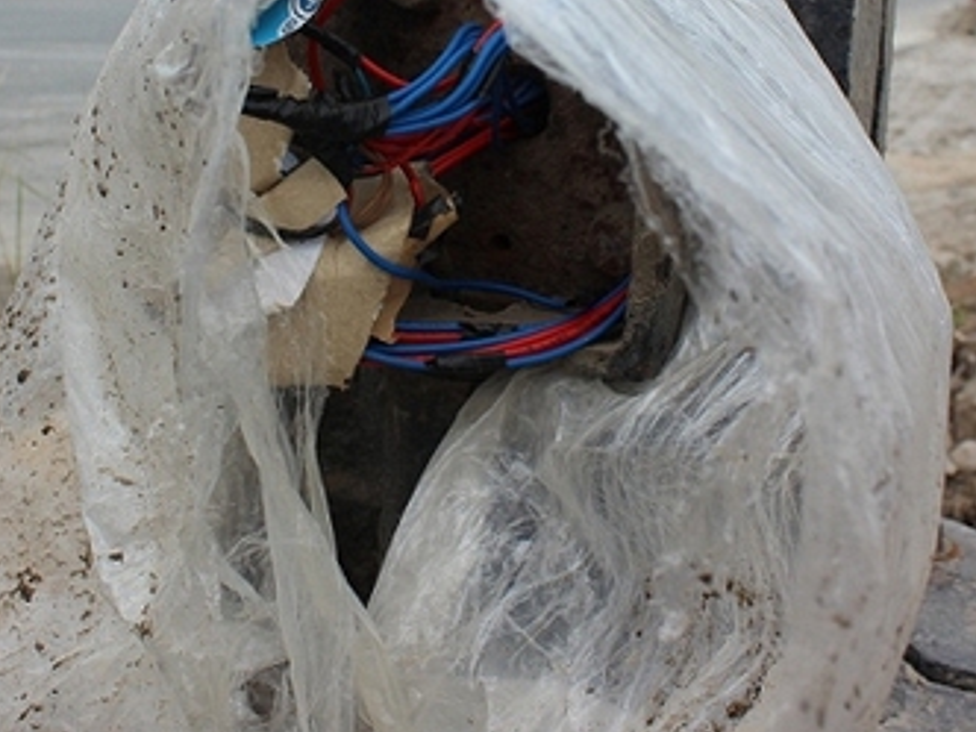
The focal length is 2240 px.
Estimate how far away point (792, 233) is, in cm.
83.2
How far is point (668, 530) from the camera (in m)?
0.959
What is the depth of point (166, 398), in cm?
99.2
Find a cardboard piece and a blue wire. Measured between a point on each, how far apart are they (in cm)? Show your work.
Cardboard piece: pixel (348, 295), depth ≈ 101.1 cm
Blue wire: pixel (439, 280), depth ≈ 107.4 cm
Gap in the image plane ≈ 4.1 cm
Depth gap = 107.4 - 101.1 = 6.3 cm
Distance = sqrt(gap in the image plane^2 + depth gap^2) = sqrt(4.1^2 + 6.3^2) = 7.5 cm
